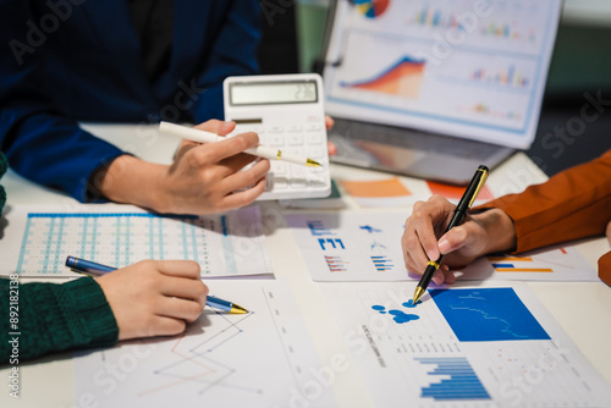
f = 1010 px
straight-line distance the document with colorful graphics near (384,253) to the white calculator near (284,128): 14.6 centimetres
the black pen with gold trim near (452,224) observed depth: 83.1 centimetres
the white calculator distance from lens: 90.5 centimetres
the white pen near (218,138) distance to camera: 84.8 centimetres
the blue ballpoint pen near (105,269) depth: 77.3 centimetres
